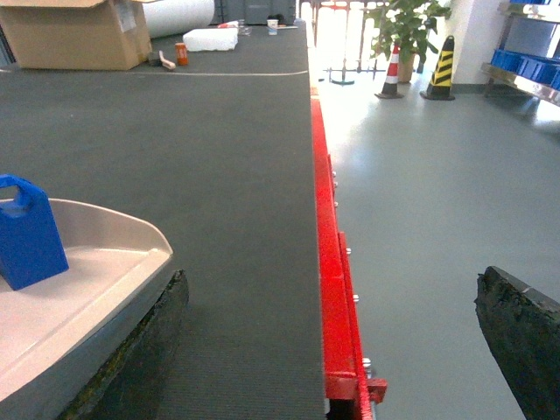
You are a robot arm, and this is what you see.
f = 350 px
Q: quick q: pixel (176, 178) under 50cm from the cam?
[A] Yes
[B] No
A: [B] No
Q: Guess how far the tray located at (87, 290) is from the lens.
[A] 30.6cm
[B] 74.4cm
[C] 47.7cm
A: [A] 30.6cm
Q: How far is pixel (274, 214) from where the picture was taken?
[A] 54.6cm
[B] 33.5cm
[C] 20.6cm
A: [A] 54.6cm
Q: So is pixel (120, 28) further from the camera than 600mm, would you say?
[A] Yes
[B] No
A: [A] Yes
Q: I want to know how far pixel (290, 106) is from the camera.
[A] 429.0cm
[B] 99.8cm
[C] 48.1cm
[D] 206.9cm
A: [B] 99.8cm
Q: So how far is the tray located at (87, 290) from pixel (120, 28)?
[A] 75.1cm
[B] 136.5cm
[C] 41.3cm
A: [B] 136.5cm
